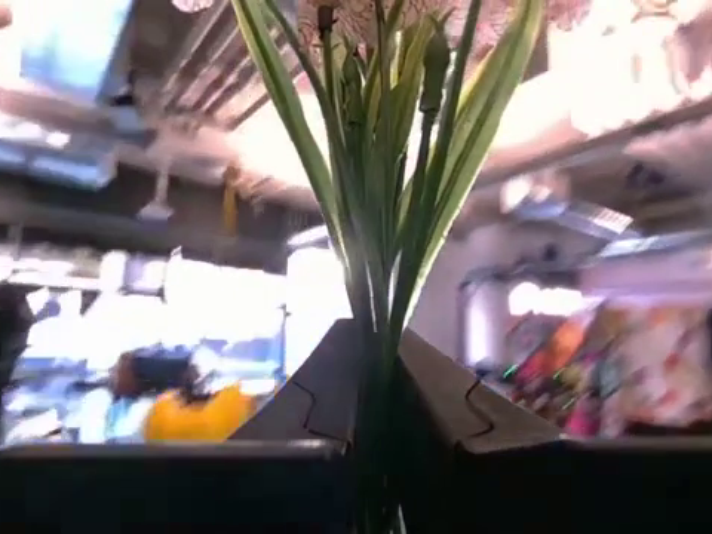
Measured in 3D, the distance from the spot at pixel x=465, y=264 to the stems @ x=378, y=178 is 14 feet.
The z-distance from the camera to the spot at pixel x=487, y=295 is 14 feet.
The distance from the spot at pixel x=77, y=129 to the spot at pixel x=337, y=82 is 13 feet.
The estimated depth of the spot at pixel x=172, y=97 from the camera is 10 feet.
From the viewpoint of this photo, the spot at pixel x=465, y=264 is 14 feet away.
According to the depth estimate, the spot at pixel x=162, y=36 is 8 feet from the camera.
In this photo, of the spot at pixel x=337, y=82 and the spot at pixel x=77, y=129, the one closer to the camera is the spot at pixel x=337, y=82.
